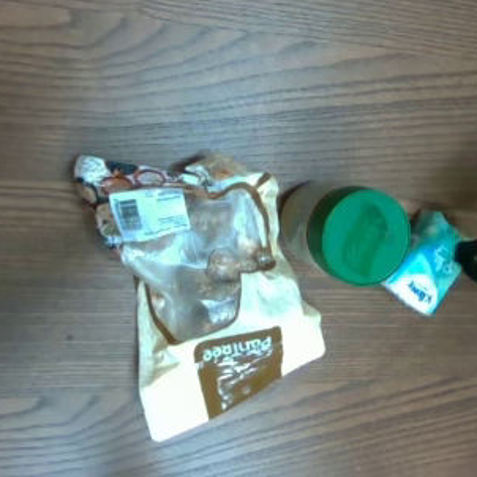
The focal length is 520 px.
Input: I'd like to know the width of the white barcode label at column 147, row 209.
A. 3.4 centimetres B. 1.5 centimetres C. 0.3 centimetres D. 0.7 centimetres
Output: A.
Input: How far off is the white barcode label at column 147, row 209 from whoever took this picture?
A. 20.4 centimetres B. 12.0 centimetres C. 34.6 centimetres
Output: C.
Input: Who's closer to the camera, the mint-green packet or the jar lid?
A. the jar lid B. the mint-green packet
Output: A.
